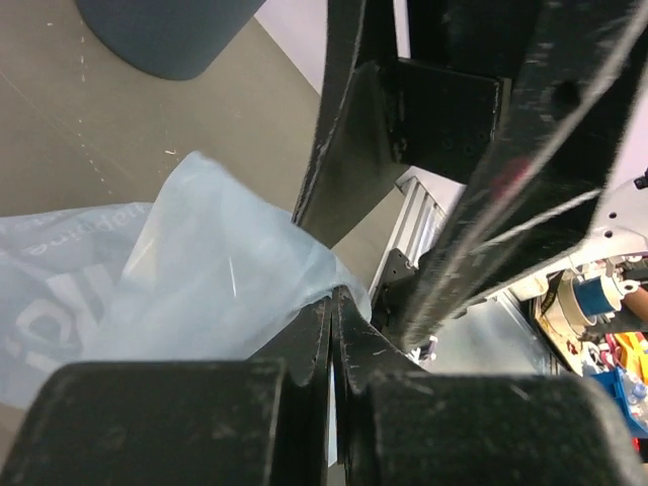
What depth would a depth sensor at the camera report for the spot at pixel x=50, y=18? A rough figure will do.

394 millimeters

From the camera, how far is the spot at pixel x=615, y=157? A rough figure will do.

112 millimeters

Depth check: which is nearer the camera, the spot at pixel x=299, y=163 or the spot at pixel x=335, y=205?

the spot at pixel x=335, y=205

How far apart, point to point, are the spot at pixel x=50, y=18 and the spot at pixel x=299, y=163? A rough figure will do.

318 millimeters

